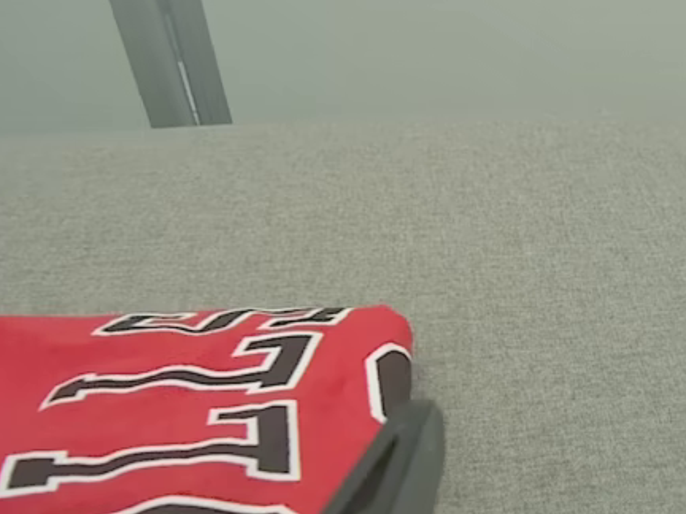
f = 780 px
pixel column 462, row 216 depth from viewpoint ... 13.7 in.
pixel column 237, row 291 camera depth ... 12.4 in.
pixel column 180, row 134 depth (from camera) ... 18.7 in.
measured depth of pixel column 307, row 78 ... 31.3 in.
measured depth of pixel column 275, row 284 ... 12.4 in.
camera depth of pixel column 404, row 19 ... 29.8 in.
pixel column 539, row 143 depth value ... 16.4 in.
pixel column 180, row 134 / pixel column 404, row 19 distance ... 13.8 in.
